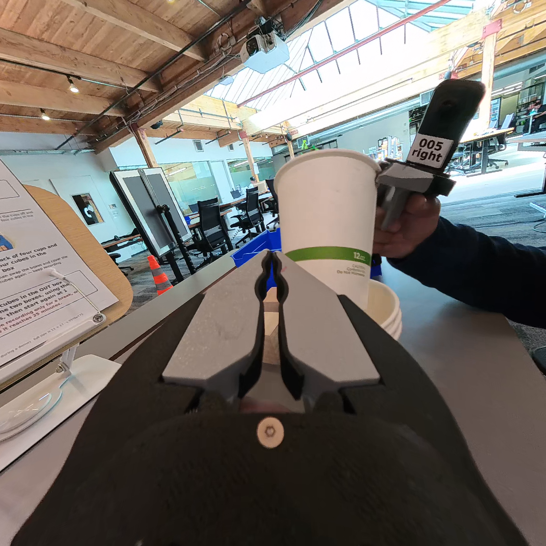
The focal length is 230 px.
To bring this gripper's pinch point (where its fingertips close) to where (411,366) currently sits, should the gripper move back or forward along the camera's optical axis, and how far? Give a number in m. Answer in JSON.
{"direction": "back", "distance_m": 0.085}

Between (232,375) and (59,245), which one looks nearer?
(232,375)

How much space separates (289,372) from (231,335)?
0.023 m

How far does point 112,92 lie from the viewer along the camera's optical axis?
15.089 feet

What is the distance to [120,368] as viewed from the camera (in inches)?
2.63

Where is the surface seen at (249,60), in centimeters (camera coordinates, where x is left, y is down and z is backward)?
(32.3, -296.3, -318.9)

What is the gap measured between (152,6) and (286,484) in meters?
4.909

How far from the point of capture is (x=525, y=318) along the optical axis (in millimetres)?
293

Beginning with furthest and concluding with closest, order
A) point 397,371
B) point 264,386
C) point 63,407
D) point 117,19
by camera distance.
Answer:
point 117,19 > point 63,407 > point 264,386 > point 397,371

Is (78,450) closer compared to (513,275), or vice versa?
(78,450)

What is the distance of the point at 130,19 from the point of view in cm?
285.9

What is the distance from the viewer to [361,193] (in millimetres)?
160

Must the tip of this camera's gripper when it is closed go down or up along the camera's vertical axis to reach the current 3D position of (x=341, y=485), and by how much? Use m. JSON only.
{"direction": "down", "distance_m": 0.054}

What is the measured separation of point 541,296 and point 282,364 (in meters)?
0.381

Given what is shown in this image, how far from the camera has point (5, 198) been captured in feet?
1.025

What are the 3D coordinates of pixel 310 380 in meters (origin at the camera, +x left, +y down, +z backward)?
(-0.011, 0.032, -0.068)

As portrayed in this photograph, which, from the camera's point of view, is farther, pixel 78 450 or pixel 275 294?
pixel 275 294

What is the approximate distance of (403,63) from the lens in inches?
190.66

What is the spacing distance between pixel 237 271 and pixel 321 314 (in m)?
0.046

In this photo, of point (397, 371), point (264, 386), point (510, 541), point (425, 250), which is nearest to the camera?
point (510, 541)

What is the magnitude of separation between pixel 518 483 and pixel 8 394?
2.258 feet

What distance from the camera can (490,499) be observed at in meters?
0.044

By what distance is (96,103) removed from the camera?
180.55 inches

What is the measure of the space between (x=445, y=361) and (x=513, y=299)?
0.140 metres

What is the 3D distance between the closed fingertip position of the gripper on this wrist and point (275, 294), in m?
0.194

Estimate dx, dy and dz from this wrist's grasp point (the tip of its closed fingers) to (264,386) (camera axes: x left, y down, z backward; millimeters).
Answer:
(11, 154, -130)

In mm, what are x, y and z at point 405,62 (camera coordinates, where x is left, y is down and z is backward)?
(-2799, -4427, -4823)
